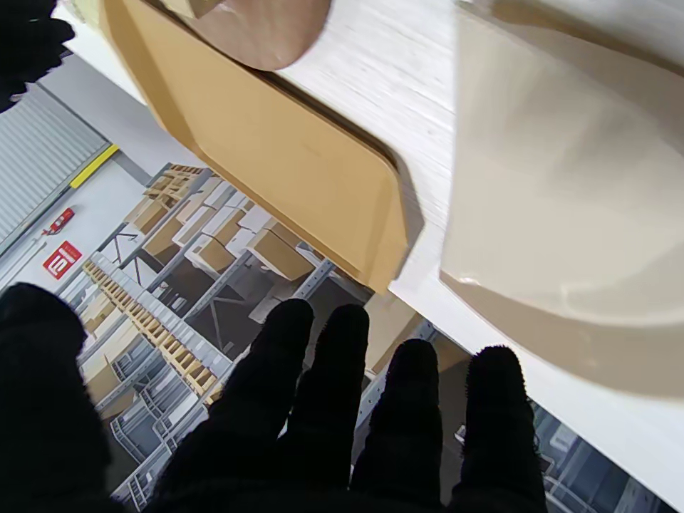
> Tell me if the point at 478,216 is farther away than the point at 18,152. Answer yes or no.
no
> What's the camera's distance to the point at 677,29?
Around 5.4 inches.
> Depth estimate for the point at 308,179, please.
16.0 inches.
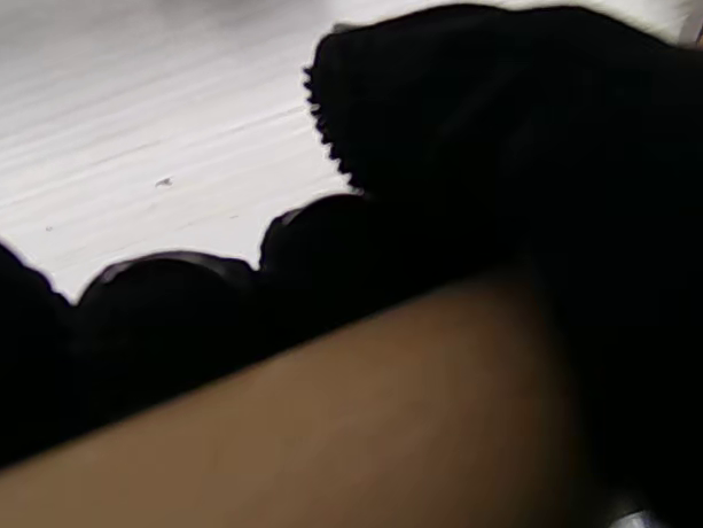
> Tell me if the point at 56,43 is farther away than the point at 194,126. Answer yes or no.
no
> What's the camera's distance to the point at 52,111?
Around 5.0 inches.
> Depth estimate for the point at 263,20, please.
5.0 inches.
